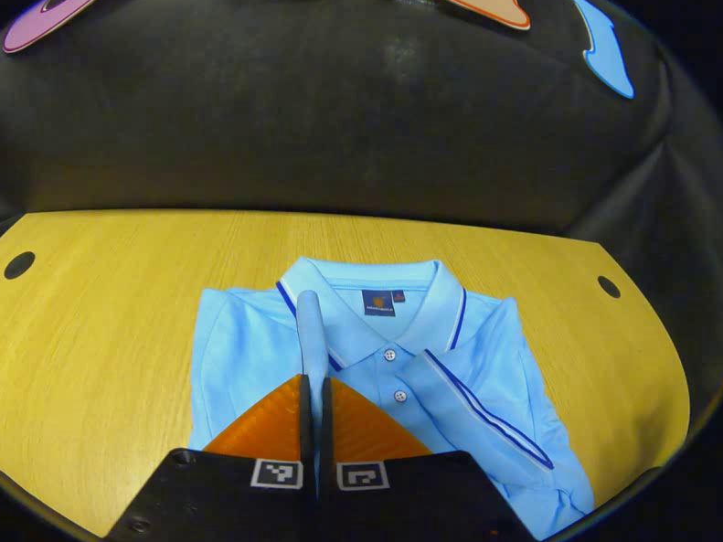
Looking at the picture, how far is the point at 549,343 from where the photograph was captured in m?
0.237

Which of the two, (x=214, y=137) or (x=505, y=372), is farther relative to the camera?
(x=214, y=137)

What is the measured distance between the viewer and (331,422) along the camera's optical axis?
9.7cm

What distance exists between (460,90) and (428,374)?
28.4 cm

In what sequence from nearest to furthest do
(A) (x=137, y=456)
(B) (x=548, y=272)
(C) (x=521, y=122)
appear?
(A) (x=137, y=456)
(C) (x=521, y=122)
(B) (x=548, y=272)

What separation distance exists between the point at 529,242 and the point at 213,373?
1.402 ft

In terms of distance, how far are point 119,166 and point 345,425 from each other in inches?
13.67

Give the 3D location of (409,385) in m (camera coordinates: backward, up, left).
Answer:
(-0.173, -0.083, -0.033)

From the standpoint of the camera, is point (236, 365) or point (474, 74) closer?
point (236, 365)

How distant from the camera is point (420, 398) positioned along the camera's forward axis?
16.6 cm

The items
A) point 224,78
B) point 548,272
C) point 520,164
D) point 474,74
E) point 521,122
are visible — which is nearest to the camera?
point 224,78

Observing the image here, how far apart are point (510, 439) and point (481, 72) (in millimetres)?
346

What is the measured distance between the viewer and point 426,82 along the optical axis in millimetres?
218

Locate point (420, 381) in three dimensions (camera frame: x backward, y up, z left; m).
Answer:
(-0.171, -0.079, -0.039)

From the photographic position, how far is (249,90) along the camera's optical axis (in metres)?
0.202

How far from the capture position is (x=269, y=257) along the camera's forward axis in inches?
10.42

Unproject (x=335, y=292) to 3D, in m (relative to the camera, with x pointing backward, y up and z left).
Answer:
(-0.234, -0.020, 0.020)

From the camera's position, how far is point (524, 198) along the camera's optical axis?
0.346 metres

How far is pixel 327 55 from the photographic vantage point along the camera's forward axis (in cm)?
18.8

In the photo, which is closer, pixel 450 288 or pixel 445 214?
pixel 450 288

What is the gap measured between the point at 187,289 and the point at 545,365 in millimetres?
324

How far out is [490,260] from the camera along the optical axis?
32.6 centimetres

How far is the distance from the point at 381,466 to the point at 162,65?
1.114ft
